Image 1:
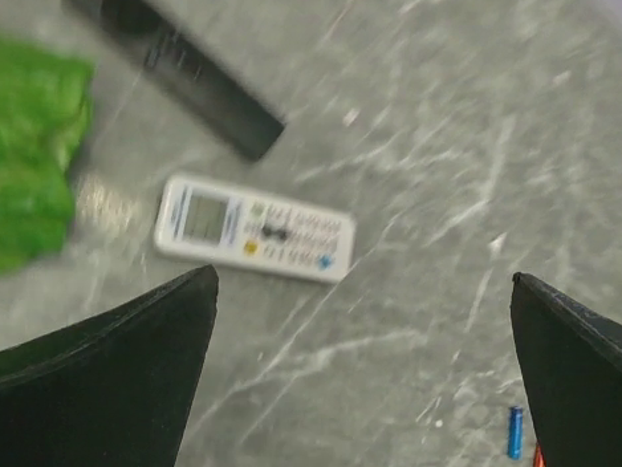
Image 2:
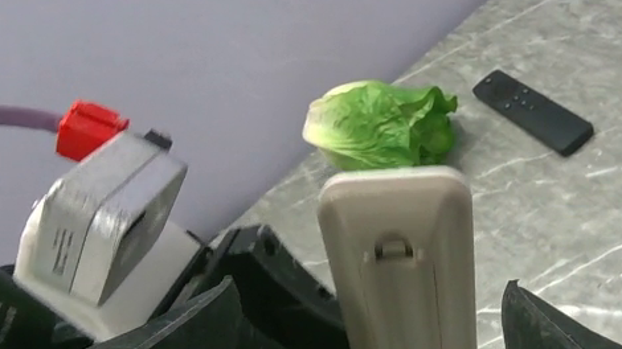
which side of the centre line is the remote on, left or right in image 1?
left
